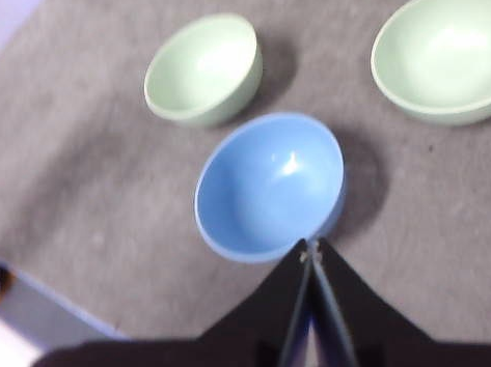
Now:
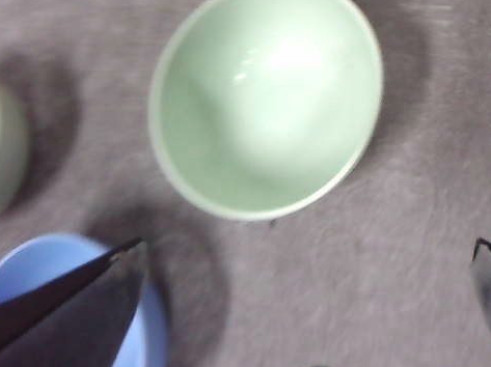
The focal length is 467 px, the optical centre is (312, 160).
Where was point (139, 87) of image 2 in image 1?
[344, 59]
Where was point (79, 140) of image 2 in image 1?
[291, 87]
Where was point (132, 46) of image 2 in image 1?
[344, 35]
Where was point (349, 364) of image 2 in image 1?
[479, 245]
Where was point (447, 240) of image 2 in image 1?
out of view
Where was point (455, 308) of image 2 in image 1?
out of view
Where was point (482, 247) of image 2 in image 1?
on the gripper
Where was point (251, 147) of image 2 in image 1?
[424, 99]
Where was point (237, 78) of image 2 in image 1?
[423, 54]
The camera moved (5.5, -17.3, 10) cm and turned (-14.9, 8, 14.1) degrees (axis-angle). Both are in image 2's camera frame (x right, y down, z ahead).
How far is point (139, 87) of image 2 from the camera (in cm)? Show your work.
Same point in image 1: (344, 59)
Lens distortion: small
With the camera's turn undone = (344, 59) rotated by (14.9, -8, -14.1) degrees = (235, -76)
Disparity in y = -76 − 87 = -163 px
Pixels from centre = -76 − 160 = -236 px
Depth = (focal length × move down − pixels from centre × move ahead) / disparity = (467 × (-17.3) − (-236) × 10) / (-163) = (-8079.1 − (-2360)) / (-163) = -5719.1 / (-163) = 35.1 cm
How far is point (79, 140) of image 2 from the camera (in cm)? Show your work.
Same point in image 1: (291, 87)
Lens distortion: small
With the camera's turn undone = (291, 87) rotated by (14.9, -8, -14.1) degrees = (186, -31)
Disparity in y = -31 − 140 = -171 px
Pixels from centre = -31 − 160 = -191 px
Depth = (focal length × move down − pixels from centre × move ahead) / disparity = (467 × (-17.3) − (-191) × 10) / (-171) = (-8079.1 − (-1910)) / (-171) = -6169.1 / (-171) = 36.1 cm
